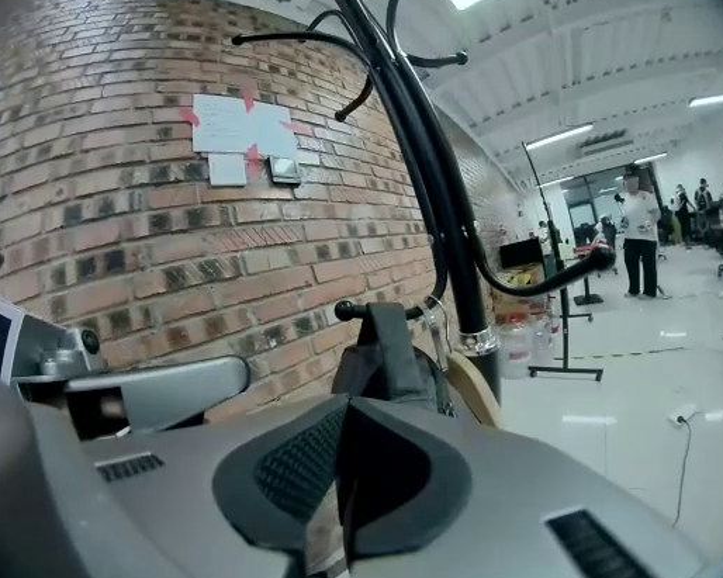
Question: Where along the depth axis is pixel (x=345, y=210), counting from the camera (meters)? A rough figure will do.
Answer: Roughly 0.67 m.

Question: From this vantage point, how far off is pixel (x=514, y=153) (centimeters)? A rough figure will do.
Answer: Roughly 296 cm.

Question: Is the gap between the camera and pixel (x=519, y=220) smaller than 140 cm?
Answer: Nope.

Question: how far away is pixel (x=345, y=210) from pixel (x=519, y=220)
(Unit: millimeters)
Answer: Roughly 2801 mm.

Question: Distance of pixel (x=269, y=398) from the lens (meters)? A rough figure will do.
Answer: Roughly 0.44 m.

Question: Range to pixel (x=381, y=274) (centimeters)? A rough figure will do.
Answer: Roughly 74 cm.

